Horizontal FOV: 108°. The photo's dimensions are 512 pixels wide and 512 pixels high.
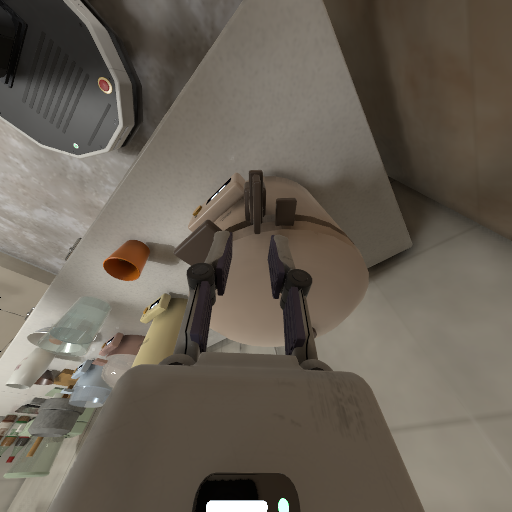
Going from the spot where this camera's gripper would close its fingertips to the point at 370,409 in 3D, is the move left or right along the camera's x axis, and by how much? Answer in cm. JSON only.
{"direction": "right", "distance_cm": 3.3}

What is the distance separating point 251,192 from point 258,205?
1.9cm

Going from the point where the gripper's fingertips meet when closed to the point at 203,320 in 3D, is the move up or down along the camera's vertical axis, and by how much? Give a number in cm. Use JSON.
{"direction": "down", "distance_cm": 2.7}

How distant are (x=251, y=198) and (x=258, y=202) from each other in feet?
0.06

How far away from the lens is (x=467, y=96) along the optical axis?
27.0 cm

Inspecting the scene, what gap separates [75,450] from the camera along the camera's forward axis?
1067 millimetres

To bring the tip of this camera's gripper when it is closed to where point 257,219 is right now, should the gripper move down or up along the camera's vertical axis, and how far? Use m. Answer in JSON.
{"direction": "up", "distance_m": 0.032}

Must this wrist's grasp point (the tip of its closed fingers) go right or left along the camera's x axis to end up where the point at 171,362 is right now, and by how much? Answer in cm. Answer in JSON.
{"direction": "left", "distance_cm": 2.5}

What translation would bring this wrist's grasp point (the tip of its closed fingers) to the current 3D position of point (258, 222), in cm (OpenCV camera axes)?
(0.6, -3.0, 2.4)

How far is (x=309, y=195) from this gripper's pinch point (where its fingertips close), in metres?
0.23

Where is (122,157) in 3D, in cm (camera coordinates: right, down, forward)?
(-79.0, -58.3, 108.4)

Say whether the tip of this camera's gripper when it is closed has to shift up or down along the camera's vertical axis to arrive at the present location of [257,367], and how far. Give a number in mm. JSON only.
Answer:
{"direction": "down", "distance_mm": 33}

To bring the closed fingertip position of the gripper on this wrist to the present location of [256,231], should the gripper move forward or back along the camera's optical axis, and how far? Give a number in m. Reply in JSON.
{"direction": "forward", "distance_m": 0.030}

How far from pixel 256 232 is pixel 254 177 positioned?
0.05 meters

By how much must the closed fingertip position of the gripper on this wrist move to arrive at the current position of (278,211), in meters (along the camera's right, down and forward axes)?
(0.026, -0.045, 0.046)

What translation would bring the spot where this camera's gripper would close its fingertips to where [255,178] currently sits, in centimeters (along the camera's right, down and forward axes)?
(0.4, -6.1, 0.7)

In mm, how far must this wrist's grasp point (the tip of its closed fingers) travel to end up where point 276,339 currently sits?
215

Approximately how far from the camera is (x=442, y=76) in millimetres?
284

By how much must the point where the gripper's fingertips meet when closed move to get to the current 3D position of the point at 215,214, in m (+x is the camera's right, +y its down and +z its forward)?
(-0.056, -0.062, 0.136)

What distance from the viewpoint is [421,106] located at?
1.158ft
